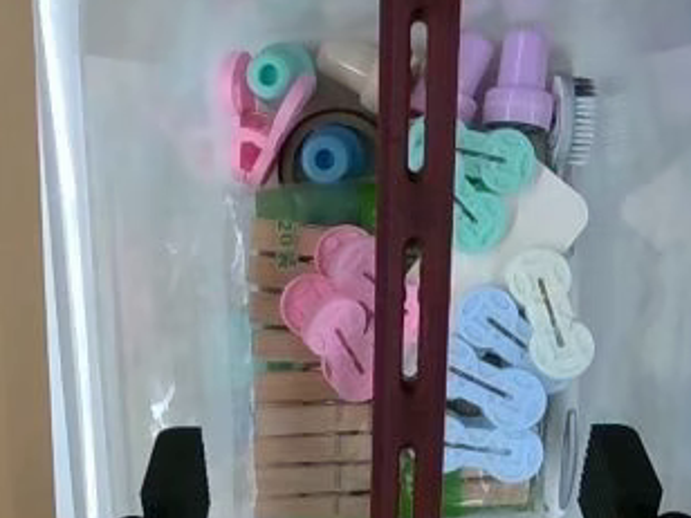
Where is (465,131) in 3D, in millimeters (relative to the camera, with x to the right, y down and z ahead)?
(40, -42, 305)

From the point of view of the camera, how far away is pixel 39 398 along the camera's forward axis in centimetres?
44.9

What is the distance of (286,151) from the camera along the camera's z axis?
325 millimetres

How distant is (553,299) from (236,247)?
0.393 ft

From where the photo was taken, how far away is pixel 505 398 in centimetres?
31.5

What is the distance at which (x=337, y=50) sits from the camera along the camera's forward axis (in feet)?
1.057

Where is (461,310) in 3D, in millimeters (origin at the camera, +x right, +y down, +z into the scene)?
(42, 19, 319)

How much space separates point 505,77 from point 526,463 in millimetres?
138

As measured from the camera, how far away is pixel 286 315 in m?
0.319

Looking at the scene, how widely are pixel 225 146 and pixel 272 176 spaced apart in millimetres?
21

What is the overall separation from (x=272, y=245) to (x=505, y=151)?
0.090 metres

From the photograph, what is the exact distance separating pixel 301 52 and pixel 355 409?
131 mm

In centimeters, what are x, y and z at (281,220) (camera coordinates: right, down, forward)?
(-2.4, -1.3, 32.7)

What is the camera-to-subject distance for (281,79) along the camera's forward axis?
317 mm

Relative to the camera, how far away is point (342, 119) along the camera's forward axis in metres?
0.323

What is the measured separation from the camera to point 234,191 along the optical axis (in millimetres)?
334

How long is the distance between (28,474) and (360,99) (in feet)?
0.909

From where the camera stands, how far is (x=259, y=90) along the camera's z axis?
0.318 metres
